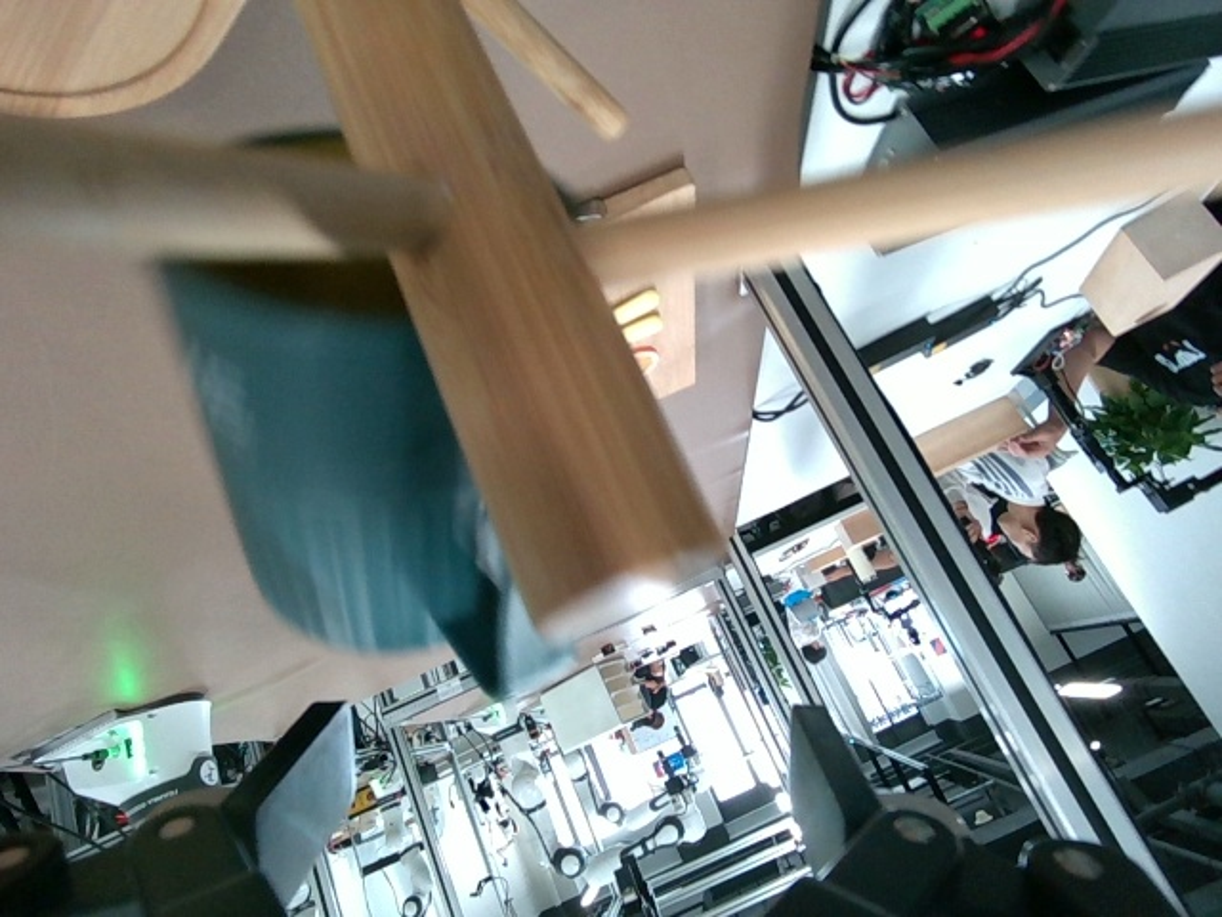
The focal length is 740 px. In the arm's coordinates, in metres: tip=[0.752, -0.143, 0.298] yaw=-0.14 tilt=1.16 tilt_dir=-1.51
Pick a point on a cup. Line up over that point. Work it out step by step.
Cup: pixel (306, 478)
Going straight down, the gripper lands: above the image
Gap right in the image ≈ -0.018 m
Gap up in the image ≈ 0.064 m (as if seen from straight overhead; perspective puts the point's pixel below the landing spot)
Image right, in the arm's axes = (cos(yaw), sin(yaw)) = (cos(-0.14), sin(-0.14)) = (0.990, -0.140)
Image up, in the arm's axes = (-sin(yaw), cos(yaw)) = (0.140, 0.990)
Move = gap right * image right + gap up * image up = -0.018 * (0.990, -0.140) + 0.064 * (0.140, 0.990) = (-0.009, 0.066) m
Target = tip + move = (0.752, -0.143) + (-0.009, 0.066) = (0.743, -0.077) m
Distance to move = sqrt((-0.009)^2 + 0.066^2) = 0.067 m
Lined up before moving (within 0.02 m)? 0.067 >= 0.02, so no
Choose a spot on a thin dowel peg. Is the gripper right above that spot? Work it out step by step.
Thin dowel peg: pixel (898, 190)
Going straight down, the gripper lands: above the image
Gap right in the image ≈ 0.066 m
Gap up in the image ≈ 0.105 m (as if seen from straight overhead; perspective puts the point's pixel below the landing spot)
Image right, in the arm's axes = (cos(yaw), sin(yaw)) = (cos(-0.14), sin(-0.14)) = (0.990, -0.140)
Image up, in the arm's axes = (-sin(yaw), cos(yaw)) = (0.140, 0.990)
Move = gap right * image right + gap up * image up = 0.066 * (0.990, -0.140) + 0.105 * (0.140, 0.990) = (0.080, 0.095) m
Target = tip + move = (0.752, -0.143) + (0.080, 0.095) = (0.832, -0.048) m
Distance to move = sqrt(0.080^2 + 0.095^2) = 0.124 m
Lined up (within 0.02 m)? 0.124 >= 0.02, so no
